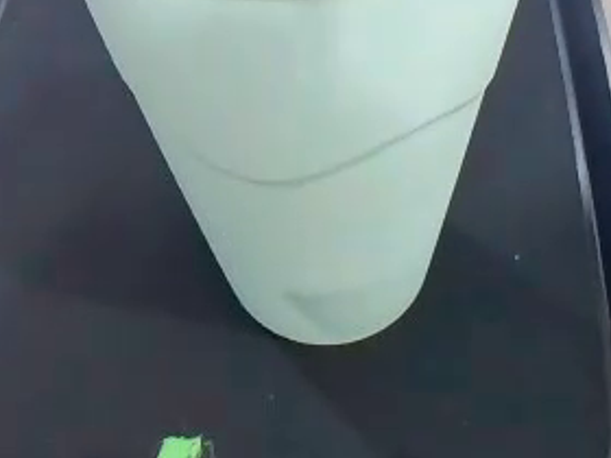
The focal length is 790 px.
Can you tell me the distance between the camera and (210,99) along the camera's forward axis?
12.5 centimetres

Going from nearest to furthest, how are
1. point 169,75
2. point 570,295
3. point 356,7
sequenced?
point 356,7, point 169,75, point 570,295

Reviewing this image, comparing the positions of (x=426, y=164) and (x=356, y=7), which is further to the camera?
(x=426, y=164)

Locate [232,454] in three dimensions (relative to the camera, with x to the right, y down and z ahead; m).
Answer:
(-0.023, 0.067, 0.229)

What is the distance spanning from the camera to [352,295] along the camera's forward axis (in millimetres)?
207

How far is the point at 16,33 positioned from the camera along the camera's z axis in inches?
12.51

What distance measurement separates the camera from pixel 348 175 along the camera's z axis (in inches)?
5.72

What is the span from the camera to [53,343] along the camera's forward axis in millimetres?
250

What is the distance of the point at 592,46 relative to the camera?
0.282 meters

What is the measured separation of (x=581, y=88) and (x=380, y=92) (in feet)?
0.609

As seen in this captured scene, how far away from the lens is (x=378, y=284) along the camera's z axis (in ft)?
0.676

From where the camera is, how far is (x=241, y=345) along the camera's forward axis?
246 mm

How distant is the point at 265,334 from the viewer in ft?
0.810

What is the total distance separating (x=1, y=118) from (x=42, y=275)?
74 millimetres

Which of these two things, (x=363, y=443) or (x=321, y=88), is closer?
(x=321, y=88)

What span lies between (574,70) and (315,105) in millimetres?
197

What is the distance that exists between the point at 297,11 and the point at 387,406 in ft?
0.514

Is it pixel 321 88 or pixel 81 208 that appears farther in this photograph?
pixel 81 208

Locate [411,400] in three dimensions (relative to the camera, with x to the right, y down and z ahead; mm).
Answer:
(31, 52, 233)

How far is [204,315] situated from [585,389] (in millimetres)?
123

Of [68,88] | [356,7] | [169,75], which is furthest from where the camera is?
[68,88]

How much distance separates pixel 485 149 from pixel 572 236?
4.5 centimetres

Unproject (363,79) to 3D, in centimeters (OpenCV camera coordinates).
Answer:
(0.9, -2.3, 11.9)
